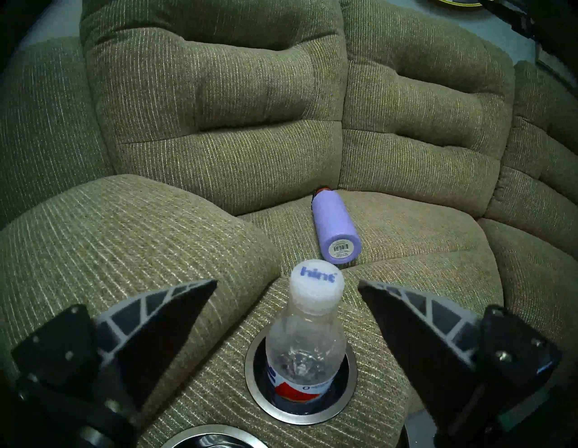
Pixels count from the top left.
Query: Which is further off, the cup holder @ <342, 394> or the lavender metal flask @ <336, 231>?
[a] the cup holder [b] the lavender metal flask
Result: [b]
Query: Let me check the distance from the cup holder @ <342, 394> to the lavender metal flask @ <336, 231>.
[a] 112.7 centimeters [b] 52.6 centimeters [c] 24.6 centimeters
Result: [c]
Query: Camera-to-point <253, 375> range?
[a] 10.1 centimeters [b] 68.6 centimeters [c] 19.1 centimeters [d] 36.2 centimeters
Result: [c]
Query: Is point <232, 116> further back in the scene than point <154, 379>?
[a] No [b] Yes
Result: [b]
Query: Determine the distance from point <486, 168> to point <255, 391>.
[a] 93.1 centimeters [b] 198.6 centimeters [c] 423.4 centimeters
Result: [a]
